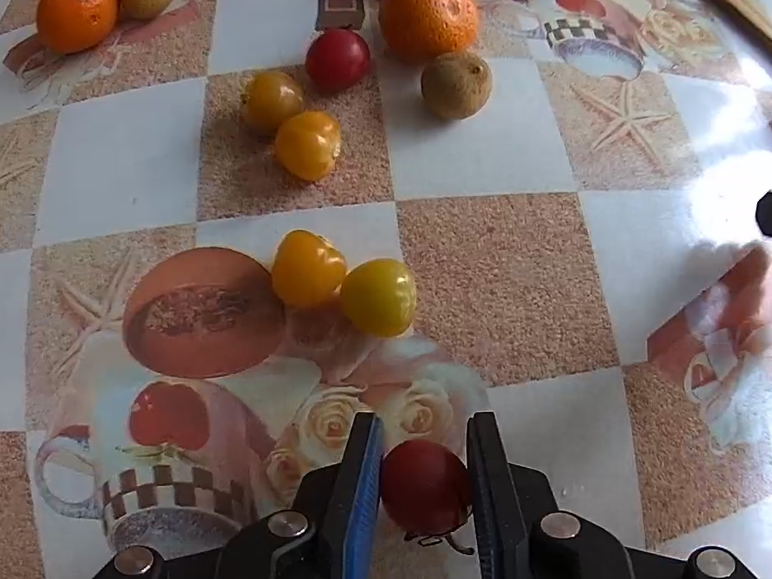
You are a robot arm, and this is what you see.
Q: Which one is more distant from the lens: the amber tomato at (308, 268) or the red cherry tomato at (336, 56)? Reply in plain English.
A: Of the amber tomato at (308, 268) and the red cherry tomato at (336, 56), the more distant from the viewpoint is the red cherry tomato.
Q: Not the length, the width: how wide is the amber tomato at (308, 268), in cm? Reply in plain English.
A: The true width of the amber tomato at (308, 268) is 2.0 centimeters.
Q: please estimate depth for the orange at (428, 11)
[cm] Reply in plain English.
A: The estimated depth of the orange at (428, 11) from the camera is 15.7 centimeters.
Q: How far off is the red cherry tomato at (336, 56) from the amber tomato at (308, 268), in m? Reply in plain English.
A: The Euclidean distance from the amber tomato at (308, 268) to the red cherry tomato at (336, 56) measures 0.078 meters.
